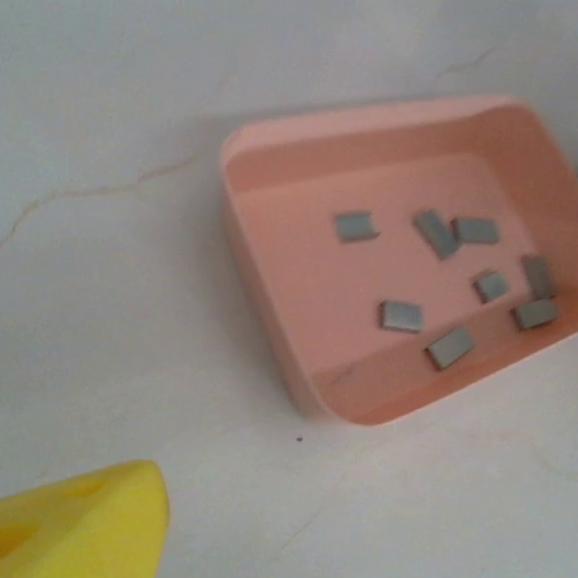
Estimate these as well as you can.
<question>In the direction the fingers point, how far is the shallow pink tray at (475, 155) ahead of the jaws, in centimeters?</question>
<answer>25.4 centimeters.</answer>
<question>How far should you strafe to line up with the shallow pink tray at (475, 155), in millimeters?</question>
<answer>58 millimeters right.</answer>
